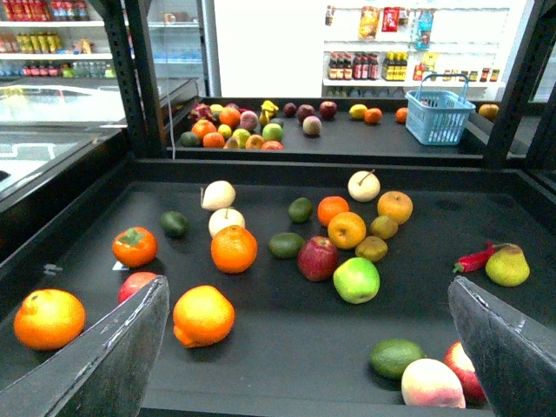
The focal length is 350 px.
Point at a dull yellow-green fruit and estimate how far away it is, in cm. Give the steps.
Position in the image: (372, 248)
Endpoints: (360, 244), (386, 253)
Size in the image = sqrt((386 - 360)^2 + (253 - 244)^2) = 28 px
Real size ≈ 5.9 cm
Depth = focal length * real size / size in the image = 350 * 5.9 / 28 = 73.8 cm
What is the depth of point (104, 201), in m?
0.942
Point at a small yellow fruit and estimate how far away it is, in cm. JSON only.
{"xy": [358, 110], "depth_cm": 173.9}
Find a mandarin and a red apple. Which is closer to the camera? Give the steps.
Mandarin: pixel (332, 210), depth ≈ 85.2 cm
Red apple: pixel (318, 259), depth ≈ 67.5 cm
Comparison: 67.5 < 85.2
Closer to the camera: red apple
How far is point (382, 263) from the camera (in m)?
0.755
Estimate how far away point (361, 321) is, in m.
0.616
